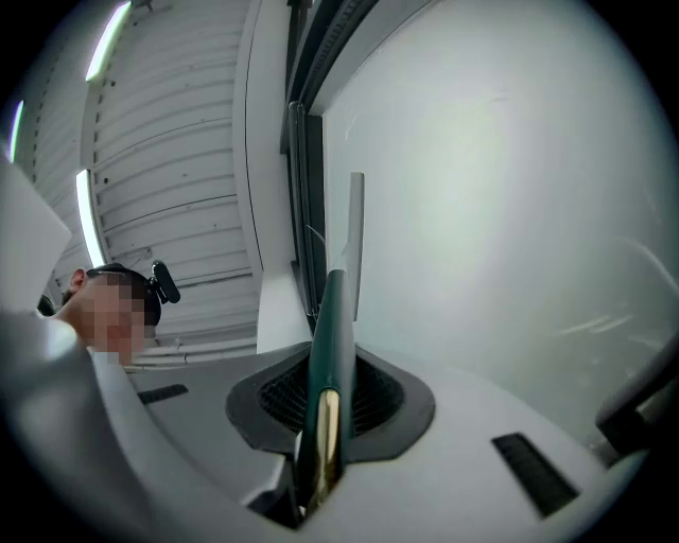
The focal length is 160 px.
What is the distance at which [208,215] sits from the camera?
47.06 inches

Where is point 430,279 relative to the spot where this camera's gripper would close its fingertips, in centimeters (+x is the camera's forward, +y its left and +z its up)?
(8.7, -12.9, 3.7)

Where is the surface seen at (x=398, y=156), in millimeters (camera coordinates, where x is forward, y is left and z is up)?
(202, -91, 164)

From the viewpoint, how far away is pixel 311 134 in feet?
1.441

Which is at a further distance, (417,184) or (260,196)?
(260,196)

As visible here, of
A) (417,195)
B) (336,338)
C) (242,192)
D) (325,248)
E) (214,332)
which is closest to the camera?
(336,338)

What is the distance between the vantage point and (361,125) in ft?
0.865

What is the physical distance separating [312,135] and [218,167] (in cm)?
121.3

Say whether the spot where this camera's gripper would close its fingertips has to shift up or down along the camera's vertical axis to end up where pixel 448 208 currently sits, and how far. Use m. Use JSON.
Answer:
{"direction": "up", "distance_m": 0.118}

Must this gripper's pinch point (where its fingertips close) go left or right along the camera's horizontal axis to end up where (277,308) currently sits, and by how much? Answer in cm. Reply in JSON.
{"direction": "left", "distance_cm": 32.3}

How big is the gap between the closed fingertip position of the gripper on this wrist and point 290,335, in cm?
65.0

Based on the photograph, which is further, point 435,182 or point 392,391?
point 435,182

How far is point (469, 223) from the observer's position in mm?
131

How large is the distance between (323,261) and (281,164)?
2.996 feet

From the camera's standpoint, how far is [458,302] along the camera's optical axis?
15.4cm

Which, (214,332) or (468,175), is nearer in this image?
(468,175)

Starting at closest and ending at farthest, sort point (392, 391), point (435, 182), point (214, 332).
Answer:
point (392, 391)
point (435, 182)
point (214, 332)

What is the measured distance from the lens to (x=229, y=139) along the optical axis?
997 millimetres

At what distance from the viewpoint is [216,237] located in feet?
4.248

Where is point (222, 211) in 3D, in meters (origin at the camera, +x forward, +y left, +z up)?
(1.229, 1.041, 0.503)

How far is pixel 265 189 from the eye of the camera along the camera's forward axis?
1.096m

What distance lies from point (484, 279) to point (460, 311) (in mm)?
48

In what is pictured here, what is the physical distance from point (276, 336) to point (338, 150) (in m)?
0.740

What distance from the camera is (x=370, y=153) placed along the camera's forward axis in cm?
26.1

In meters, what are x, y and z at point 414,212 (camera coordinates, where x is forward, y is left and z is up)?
(0.201, -0.105, 0.074)

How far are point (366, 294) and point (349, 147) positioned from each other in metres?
0.354

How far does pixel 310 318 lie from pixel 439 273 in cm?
62.0
